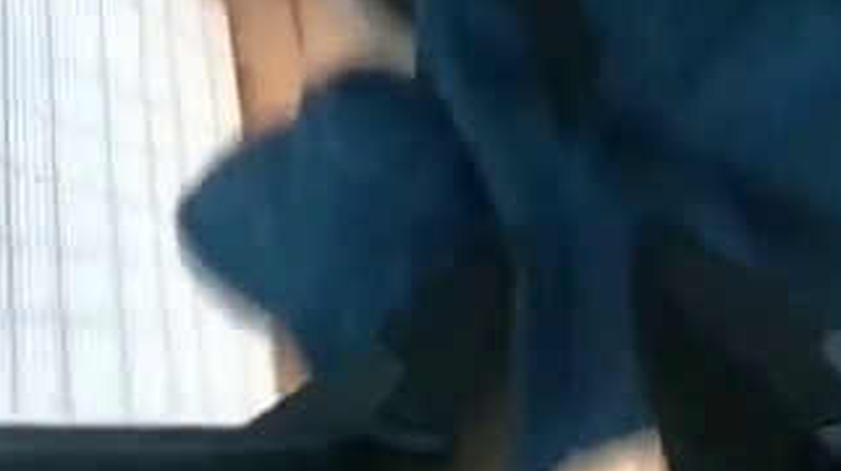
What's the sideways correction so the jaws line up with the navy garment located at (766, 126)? Looks like 3.2 centimeters to the right.
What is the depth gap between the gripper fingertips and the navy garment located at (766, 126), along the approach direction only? Roughly 3.0 centimeters ahead of the tips.
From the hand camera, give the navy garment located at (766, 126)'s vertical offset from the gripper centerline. It's 0.8 centimeters up.
